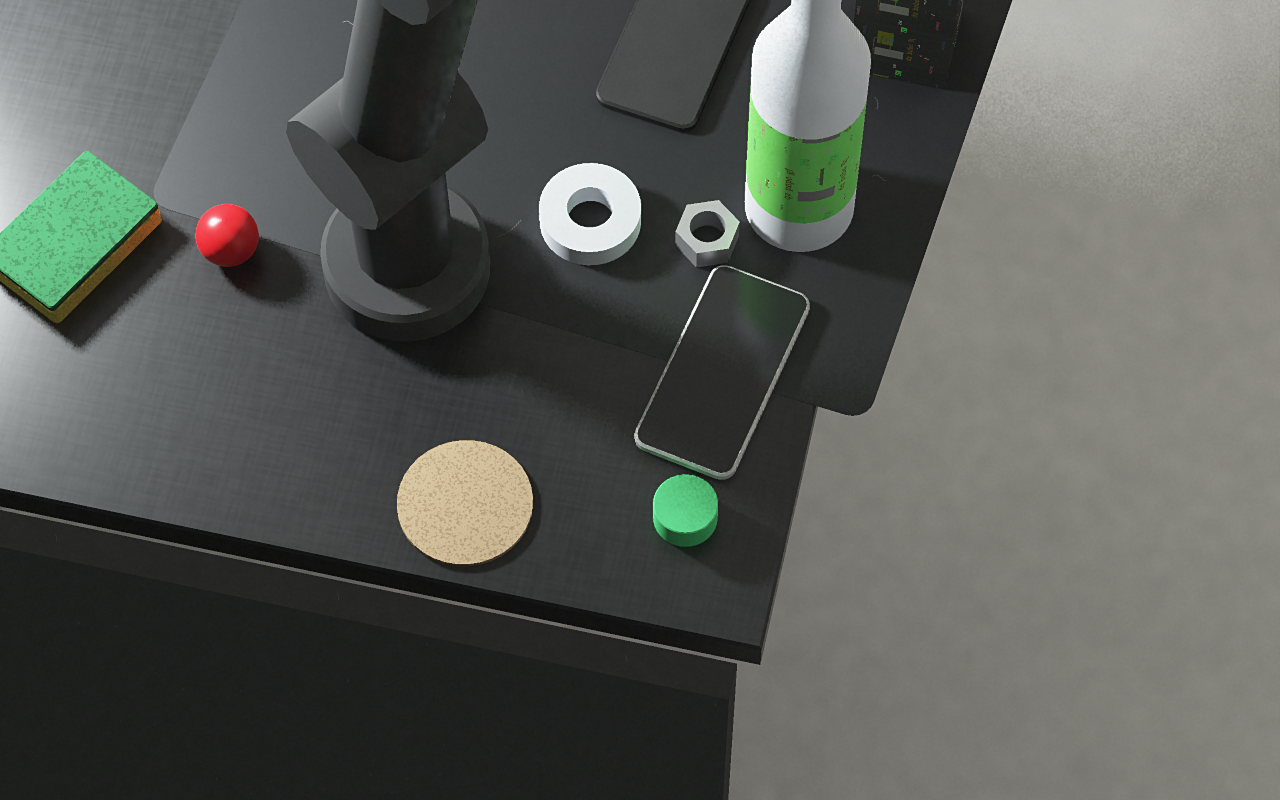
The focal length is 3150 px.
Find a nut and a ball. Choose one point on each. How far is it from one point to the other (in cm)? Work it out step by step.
Nut: pixel (707, 218), depth ≈ 216.5 cm
Ball: pixel (227, 235), depth ≈ 212.6 cm
Difference across the image ≈ 32.5 cm
Depth difference = 216.5 − 212.6 = 3.9 cm
Total distance = √(difference across the image² + depth difference²) = √(32.5² + 3.9²) = 32.7 cm
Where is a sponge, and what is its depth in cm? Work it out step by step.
Location: (74, 236)
Edges: (15, 291), (128, 181)
Size in pixels = √((128 − 15)² + (291 − 181)²) = 158 px
Real size ≈ 11.0 cm
Distance from the camera = focal length × real size ÷ size in pixels = 3150 × 11.0 ÷ 158 = 219.3 cm
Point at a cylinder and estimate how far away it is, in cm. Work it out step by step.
Location: (685, 510)
Edges: (685, 475), (685, 546)
Size in pixels = 546 − 475 = 71 px
Real size ≈ 4.7 cm
Distance from the camera = focal length × real size ÷ size in pixels = 3150 × 4.7 ÷ 71 = 208.5 cm
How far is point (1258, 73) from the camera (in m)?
3.10
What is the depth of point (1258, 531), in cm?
288.6
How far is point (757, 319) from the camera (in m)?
2.13
